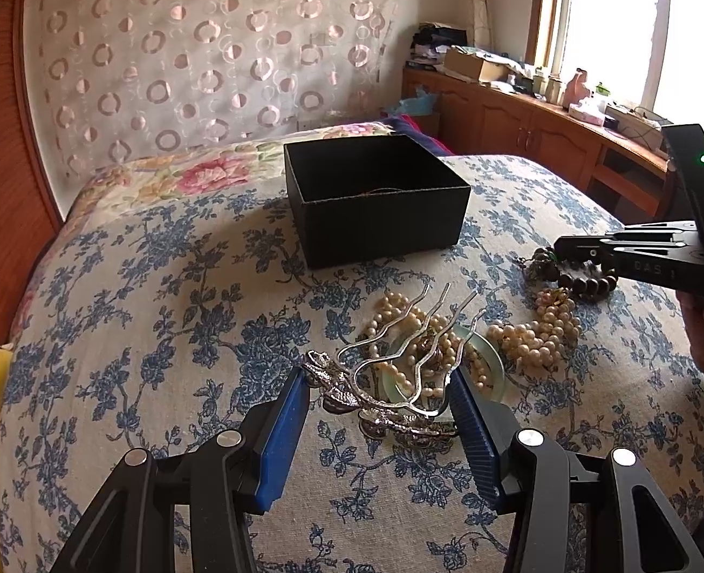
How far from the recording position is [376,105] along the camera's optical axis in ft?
6.648

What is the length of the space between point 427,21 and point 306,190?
2300mm

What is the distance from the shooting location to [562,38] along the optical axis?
4.144 feet

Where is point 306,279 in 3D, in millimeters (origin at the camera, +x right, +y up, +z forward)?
(-33, 5, 240)

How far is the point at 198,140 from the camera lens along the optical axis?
175.9 centimetres

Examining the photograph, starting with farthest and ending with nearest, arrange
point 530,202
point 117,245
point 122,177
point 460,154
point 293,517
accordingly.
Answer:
point 460,154, point 122,177, point 530,202, point 117,245, point 293,517

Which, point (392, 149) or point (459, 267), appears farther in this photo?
point (392, 149)

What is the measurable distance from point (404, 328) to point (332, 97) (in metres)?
2.116

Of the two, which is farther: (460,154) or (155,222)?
(460,154)

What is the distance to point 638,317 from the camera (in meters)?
0.207

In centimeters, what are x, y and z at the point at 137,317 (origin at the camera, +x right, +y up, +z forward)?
(-16.1, -2.2, 21.0)

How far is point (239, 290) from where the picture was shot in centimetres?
23.1

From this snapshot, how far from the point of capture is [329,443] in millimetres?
152

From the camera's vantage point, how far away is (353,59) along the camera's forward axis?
1.765 metres

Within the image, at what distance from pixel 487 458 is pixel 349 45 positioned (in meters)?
2.251

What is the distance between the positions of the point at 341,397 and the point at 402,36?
2.404 m

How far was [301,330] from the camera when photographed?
0.205 metres

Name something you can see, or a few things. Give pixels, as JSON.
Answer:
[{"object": "silver hair comb", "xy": [342, 393]}, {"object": "open black box", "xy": [375, 193]}, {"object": "pale green bangle", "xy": [481, 364]}]
